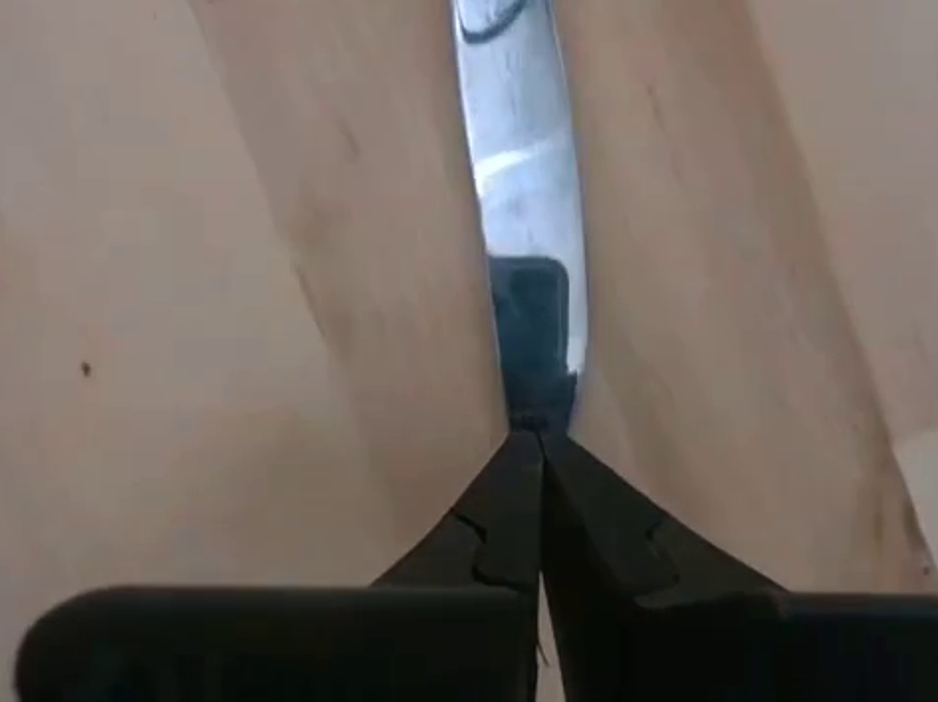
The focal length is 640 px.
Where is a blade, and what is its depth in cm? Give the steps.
Location: (518, 119)
Edges: (481, 212), (579, 199)
Span in the image = √((579 - 481)² + (212 - 199)²) = 99 px
Actual span ≈ 1.7 cm
Distance from the camera = focal length · actual span / span in the image = 640 · 1.7 / 99 = 11.0 cm
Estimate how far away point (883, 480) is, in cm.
12.0
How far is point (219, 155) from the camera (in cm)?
11.6
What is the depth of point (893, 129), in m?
0.119
